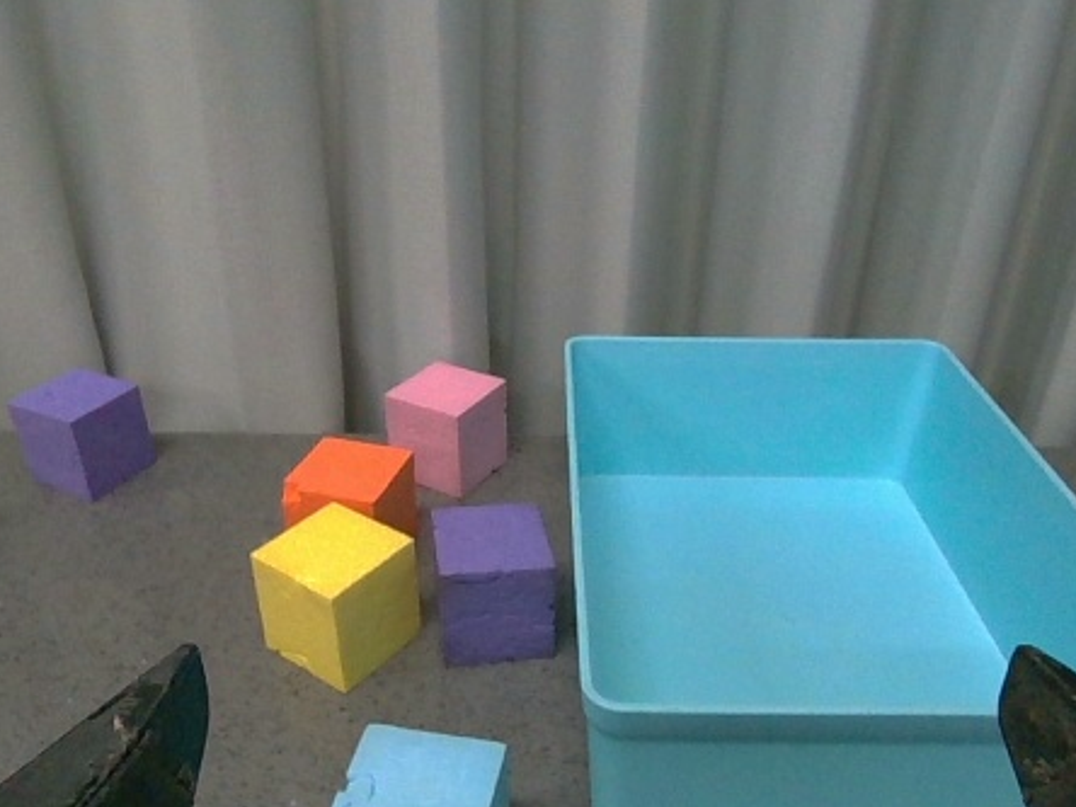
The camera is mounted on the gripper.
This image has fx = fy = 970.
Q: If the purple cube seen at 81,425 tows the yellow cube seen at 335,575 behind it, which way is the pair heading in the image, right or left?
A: left
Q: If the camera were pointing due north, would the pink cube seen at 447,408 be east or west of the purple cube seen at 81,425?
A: east
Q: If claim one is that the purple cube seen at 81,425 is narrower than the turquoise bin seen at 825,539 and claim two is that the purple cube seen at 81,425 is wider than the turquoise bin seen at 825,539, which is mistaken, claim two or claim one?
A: claim two
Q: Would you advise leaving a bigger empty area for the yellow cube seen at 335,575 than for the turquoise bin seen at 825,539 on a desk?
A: no
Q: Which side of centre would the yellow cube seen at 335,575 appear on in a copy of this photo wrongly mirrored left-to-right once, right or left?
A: right
